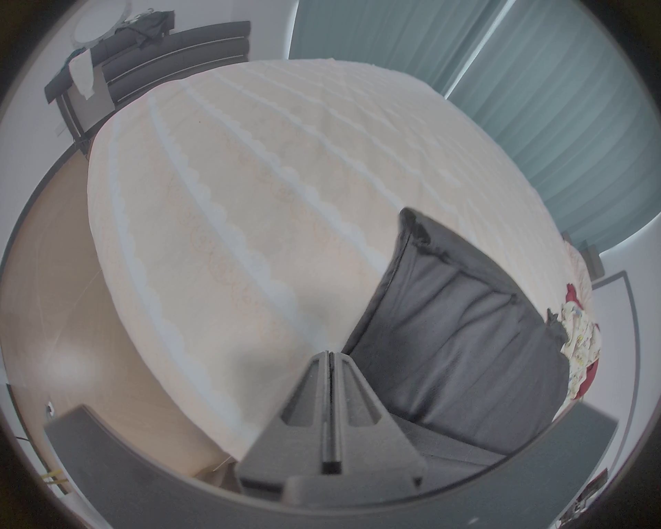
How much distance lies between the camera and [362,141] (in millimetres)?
216

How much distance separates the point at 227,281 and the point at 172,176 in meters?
0.127

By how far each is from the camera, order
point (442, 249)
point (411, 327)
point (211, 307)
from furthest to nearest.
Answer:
point (442, 249) > point (411, 327) > point (211, 307)

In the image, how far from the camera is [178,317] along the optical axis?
9.6 cm

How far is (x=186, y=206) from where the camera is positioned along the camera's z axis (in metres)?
0.123

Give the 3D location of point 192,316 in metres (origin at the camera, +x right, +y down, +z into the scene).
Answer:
(-0.091, 0.035, 0.099)

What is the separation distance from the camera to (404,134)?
0.261 m

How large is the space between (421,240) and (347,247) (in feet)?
0.239

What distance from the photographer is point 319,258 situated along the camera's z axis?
0.137 m

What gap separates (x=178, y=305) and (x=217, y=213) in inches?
3.02

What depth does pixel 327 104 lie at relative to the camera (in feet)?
0.787

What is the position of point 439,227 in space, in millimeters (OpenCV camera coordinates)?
(110, -37, 160)

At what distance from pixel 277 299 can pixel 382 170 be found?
7.44 inches

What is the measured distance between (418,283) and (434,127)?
0.441 meters

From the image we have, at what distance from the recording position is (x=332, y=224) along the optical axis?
152mm

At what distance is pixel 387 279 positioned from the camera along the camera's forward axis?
0.468 feet

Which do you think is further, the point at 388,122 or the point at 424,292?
the point at 388,122

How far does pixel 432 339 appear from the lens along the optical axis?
0.130m

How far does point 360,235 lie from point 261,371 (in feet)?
0.424

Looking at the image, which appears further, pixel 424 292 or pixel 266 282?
pixel 424 292

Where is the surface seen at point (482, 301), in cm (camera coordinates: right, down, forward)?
(17.6, 4.3, 16.5)

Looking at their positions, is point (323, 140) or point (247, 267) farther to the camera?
point (323, 140)

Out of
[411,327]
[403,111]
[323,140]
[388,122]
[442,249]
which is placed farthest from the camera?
[403,111]
